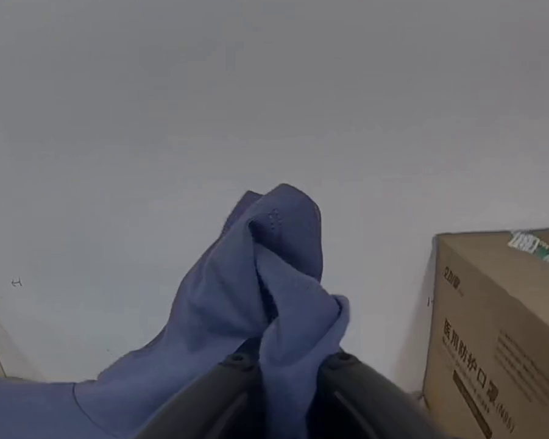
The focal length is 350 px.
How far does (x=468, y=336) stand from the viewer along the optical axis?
621 mm

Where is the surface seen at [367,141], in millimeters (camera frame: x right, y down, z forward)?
(217, -180, 771)

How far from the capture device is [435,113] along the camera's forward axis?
0.74 meters

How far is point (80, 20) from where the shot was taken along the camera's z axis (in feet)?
2.42

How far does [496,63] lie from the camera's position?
0.70 meters

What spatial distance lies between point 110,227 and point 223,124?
407mm

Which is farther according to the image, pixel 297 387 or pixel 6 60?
pixel 6 60

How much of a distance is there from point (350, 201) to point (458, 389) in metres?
0.51

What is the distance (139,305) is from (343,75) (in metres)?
0.79

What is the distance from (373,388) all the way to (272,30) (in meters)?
0.81

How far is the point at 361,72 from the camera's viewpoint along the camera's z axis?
28.97 inches

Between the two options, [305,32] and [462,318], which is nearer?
[462,318]

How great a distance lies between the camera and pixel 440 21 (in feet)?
2.26

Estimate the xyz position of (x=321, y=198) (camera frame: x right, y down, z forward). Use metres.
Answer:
(0.110, -0.049, 0.807)

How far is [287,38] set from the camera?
0.73m

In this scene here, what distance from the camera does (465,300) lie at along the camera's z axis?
651 millimetres

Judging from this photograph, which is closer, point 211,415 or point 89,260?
point 211,415

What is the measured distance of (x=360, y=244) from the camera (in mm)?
826

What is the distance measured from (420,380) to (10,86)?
1.50 m

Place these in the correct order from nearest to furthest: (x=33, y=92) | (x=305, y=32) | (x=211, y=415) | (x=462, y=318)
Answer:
(x=211, y=415), (x=462, y=318), (x=305, y=32), (x=33, y=92)

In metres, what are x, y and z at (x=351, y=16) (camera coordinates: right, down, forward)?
(0.180, -0.475, 0.706)

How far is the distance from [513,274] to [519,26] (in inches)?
25.89

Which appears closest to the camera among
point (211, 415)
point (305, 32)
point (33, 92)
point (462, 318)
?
point (211, 415)
